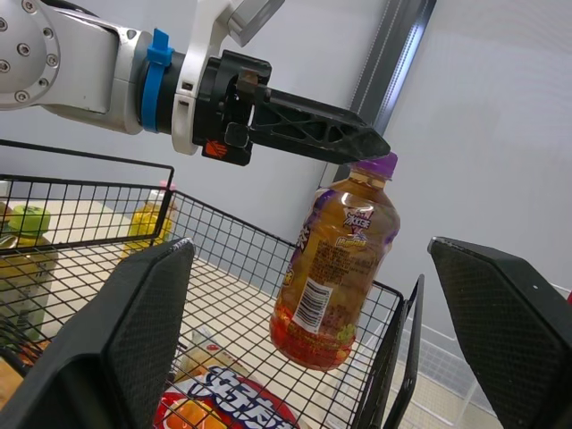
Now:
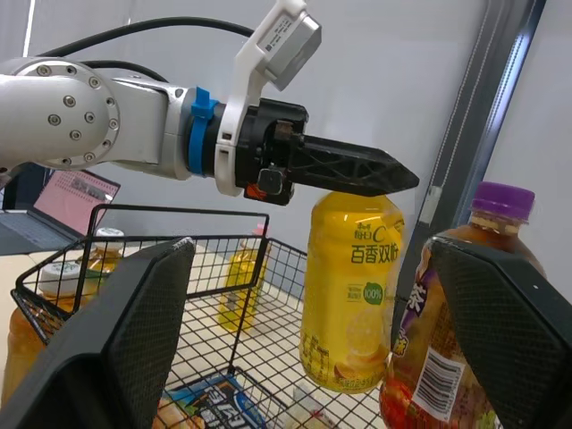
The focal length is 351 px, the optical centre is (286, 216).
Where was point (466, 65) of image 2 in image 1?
[370, 45]
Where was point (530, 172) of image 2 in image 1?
[412, 149]
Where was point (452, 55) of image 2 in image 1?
[359, 33]
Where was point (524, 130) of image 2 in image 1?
[411, 111]
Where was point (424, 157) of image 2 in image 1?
hidden
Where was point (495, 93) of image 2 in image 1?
[391, 74]
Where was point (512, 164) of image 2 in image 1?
[399, 140]
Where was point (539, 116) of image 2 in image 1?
[423, 100]
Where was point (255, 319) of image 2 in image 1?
hidden
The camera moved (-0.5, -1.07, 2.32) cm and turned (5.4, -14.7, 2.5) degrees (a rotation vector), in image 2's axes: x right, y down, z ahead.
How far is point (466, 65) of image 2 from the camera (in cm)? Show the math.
Match in image 1: (370, 45)
Lens distortion: small
Corrected for the turn = (370, 45) rotated by (-5.4, 14.7, -2.5) degrees = (460, 65)
Parallax in x = 460 - 466 = -6 px, too small to triangulate
Estimated depth ~ 66.6 cm
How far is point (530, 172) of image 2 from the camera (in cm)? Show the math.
Match in image 1: (412, 149)
Lens distortion: small
Corrected for the turn = (412, 149) rotated by (-5.4, 14.7, -2.5) degrees = (521, 168)
Parallax in x = 521 - 530 = -9 px, too small to triangulate
Estimated depth ~ 58.7 cm
